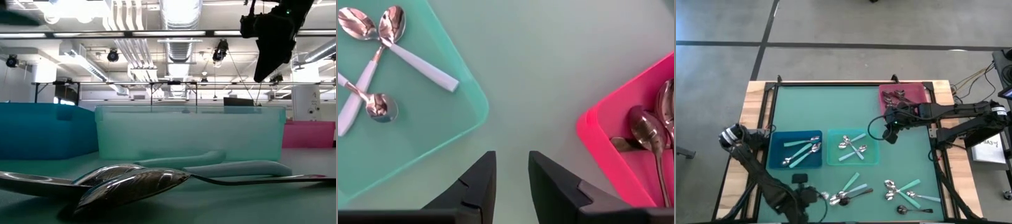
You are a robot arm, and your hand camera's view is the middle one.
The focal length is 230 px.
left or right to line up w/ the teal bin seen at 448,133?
Left
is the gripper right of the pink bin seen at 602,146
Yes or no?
No
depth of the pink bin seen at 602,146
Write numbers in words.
Twenty-two centimetres
